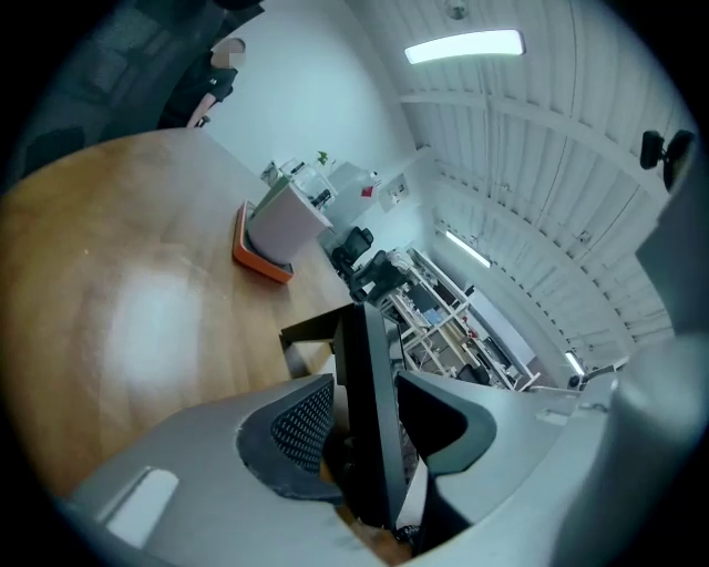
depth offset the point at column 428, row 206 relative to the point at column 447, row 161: 0.96 m
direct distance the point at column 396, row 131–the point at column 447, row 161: 0.92 m
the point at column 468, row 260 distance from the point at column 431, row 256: 0.96 m
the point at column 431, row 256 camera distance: 4.10 m
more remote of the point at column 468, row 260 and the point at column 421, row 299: The point at column 468, row 260
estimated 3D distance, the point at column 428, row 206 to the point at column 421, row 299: 1.88 m
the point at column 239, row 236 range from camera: 0.18 m
